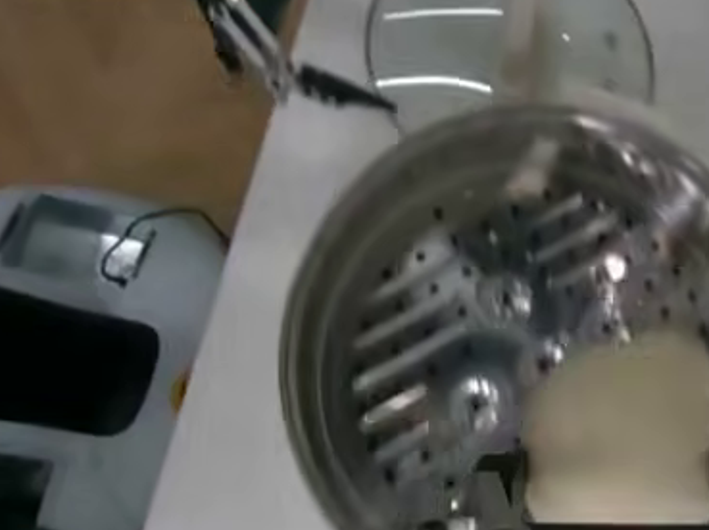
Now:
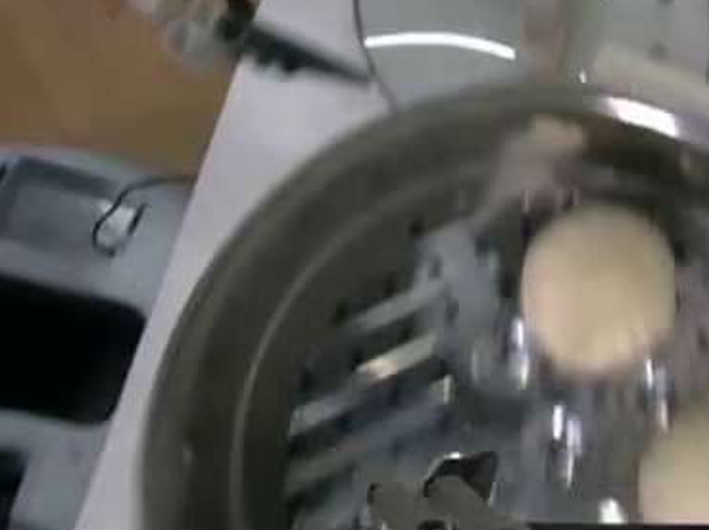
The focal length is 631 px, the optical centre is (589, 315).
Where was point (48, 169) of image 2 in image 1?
[64, 206]
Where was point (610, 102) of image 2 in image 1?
[573, 120]
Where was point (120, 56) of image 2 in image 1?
[116, 103]
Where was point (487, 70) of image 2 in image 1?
[473, 103]
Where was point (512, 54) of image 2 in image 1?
[489, 90]
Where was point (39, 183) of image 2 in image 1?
[49, 220]
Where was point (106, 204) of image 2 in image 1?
[112, 237]
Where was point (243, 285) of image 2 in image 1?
[330, 248]
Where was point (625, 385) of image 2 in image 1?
[593, 322]
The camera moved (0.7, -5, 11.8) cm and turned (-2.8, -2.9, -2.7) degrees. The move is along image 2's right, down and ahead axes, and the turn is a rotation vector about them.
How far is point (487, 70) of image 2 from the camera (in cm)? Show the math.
In image 1: (473, 103)
Lens distortion: small
Corrected for the turn = (473, 103) rotated by (2.8, 2.9, 2.7) degrees = (515, 65)
Disparity in x = 515 - 487 = 28 px
Pixels from centre = 515 - 589 = -74 px
Depth = (focal length * move right - pixels from centre * move ahead) / disparity = (631 * 0.7 - (-74) * 11.8) / 28 = (441.7 - (-873.2)) / 28 = 1314.9 / 28 = 47.0 cm
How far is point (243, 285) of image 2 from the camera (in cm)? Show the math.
In image 1: (330, 248)
Lens distortion: small
Corrected for the turn = (330, 248) rotated by (2.8, 2.9, 2.7) degrees = (369, 207)
Disparity in x = 369 - 243 = 126 px
Pixels from centre = 369 - 589 = -220 px
Depth = (focal length * move right - pixels from centre * move ahead) / disparity = (631 * 0.7 - (-220) * 11.8) / 126 = (441.7 - (-2596)) / 126 = 3037.7 / 126 = 24.1 cm
